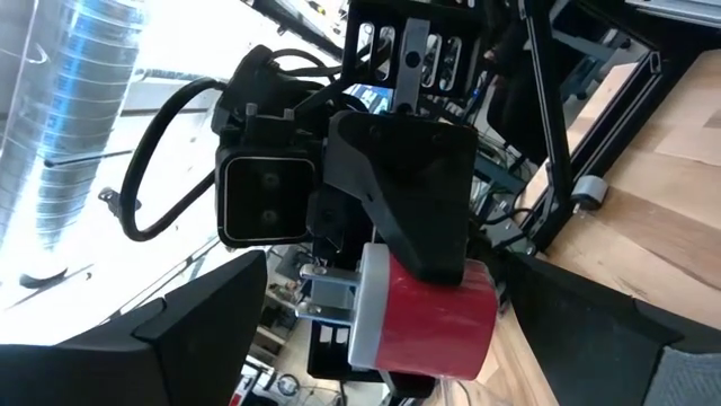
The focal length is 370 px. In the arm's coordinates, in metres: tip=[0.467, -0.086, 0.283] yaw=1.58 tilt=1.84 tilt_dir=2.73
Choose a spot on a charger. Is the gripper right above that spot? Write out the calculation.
Charger: at (434, 310)
Spot straight below the gripper: (396, 269)
Error right in the picture ≈ -0.004 m
Error up in the picture ≈ -0.022 m
Picture right, in the arm's axes = (cos(yaw), sin(yaw)) = (cos(1.58), sin(1.58)) = (-0.009, 1.000)
Picture up, in the arm's axes = (-sin(yaw), cos(yaw)) = (-1.000, -0.009)
Move = error right × picture right + error up × picture up = -0.004 × (-0.009, 1.000) + (-0.022) × (-1.000, -0.009) = (0.022, -0.004) m
New position = tip + move = (0.467, -0.086) + (0.022, -0.004) = (0.489, -0.090) m
Length of the move = √(0.022² + (-0.004)²) = 0.022 m
Lined up (within 0.02 m)? 0.022 ≥ 0.02, so no
